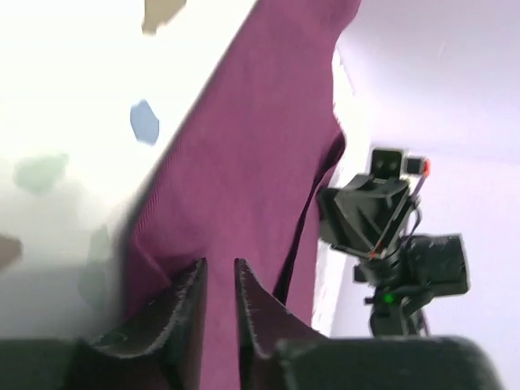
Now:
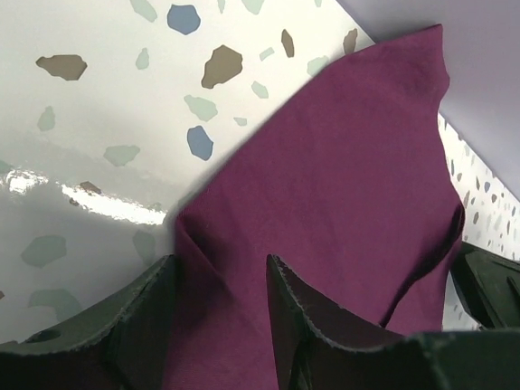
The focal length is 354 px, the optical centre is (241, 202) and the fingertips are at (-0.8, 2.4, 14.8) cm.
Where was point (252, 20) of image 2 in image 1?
out of view
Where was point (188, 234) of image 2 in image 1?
[141, 249]
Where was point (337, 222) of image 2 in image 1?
[267, 177]
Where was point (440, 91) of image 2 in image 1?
[347, 21]
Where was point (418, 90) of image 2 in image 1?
[332, 21]
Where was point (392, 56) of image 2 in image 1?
out of view
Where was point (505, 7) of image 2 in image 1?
out of view
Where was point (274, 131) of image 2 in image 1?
[221, 88]
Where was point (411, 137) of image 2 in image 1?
[317, 73]
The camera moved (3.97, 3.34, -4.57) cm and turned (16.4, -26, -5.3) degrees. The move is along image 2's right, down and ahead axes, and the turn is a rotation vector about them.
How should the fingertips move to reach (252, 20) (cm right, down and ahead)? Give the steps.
Match in image 1: out of view, so can't triangulate
Estimated depth ~ 16.5 cm
Right of the camera = (x - centre x) * depth / focal length = (252 - 241) * 16.5 / 354 = 0.5 cm
Down from the camera = (y - centre y) * depth / focal length = (20 - 202) * 16.5 / 354 = -8.5 cm
From the fingertips = (right, down, depth) - fingertips = (0.5, -8.5, 16.5) - (-0.8, 2.4, 14.8) = (1.3, -10.9, 1.7) cm
Between the fingers? no
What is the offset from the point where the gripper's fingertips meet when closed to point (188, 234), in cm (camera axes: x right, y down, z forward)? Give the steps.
Match in image 1: (141, 249)
Lens distortion: small
Corrected for the turn = (141, 249) rotated by (-16.4, 26, 5.3) degrees = (295, 356)
Parallax in y = 356 - 234 = 122 px
Pixels from centre = 356 - 202 = 154 px
Depth = (focal length * move down - pixels from centre * move ahead) / parallax = (354 * 3.34 - 154 * (-4.57)) / 122 = (1182.36 - (-703.78)) / 122 = 1886.14 / 122 = 15.5 cm
Right of the camera = (x - centre x) * depth / focal length = (188 - 241) * 15.5 / 354 = -2.3 cm
Down from the camera = (y - centre y) * depth / focal length = (234 - 202) * 15.5 / 354 = 1.4 cm
From the fingertips = (right, down, depth) - fingertips = (-2.3, 1.4, 15.5) - (-0.8, 2.4, 14.8) = (-1.5, -1.0, 0.7) cm
Between the fingers? maybe
